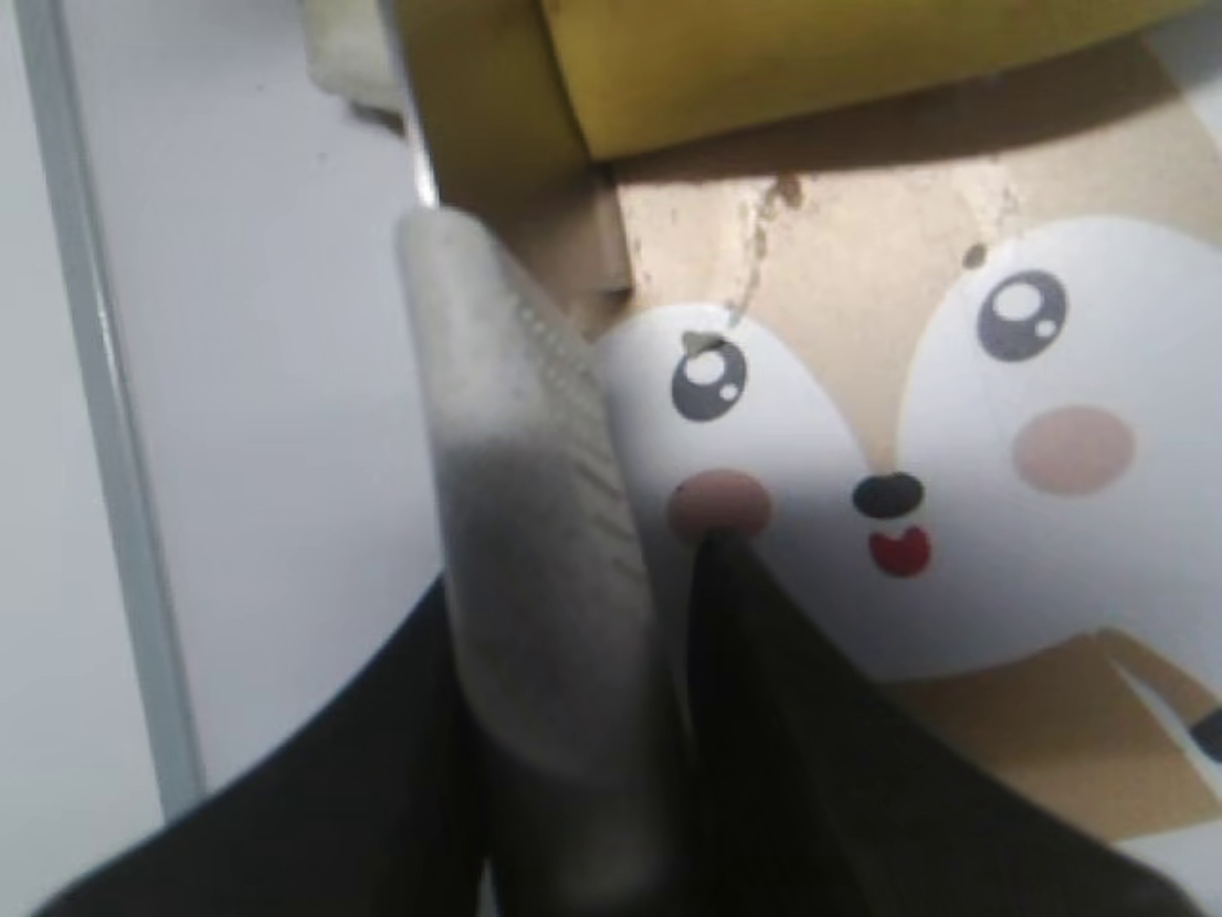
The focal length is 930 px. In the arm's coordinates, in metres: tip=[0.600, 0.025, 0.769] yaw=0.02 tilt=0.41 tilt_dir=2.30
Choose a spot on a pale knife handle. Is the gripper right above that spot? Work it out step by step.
Pale knife handle: pixel (545, 572)
Going straight down, the gripper lands at: (605, 619)
Gap right in the image: about 0.004 m
Gap up in the image: about 0.017 m
Image right, in the arm's axes = (cos(yaw), sin(yaw)) = (cos(0.02), sin(0.02)) = (1.000, 0.020)
Image up, in the arm's axes = (-sin(yaw), cos(yaw)) = (-0.020, 1.000)
Move = gap right * image right + gap up * image up = 0.004 * (1.000, 0.020) + 0.017 * (-0.020, 1.000) = (0.004, 0.017) m
Goal = tip + move = (0.600, 0.025) + (0.004, 0.017) = (0.604, 0.042) m
Length of the move = sqrt(0.004^2 + 0.017^2) = 0.017 m
Lined up (within 0.02 m)? 0.017 < 0.02, so yes
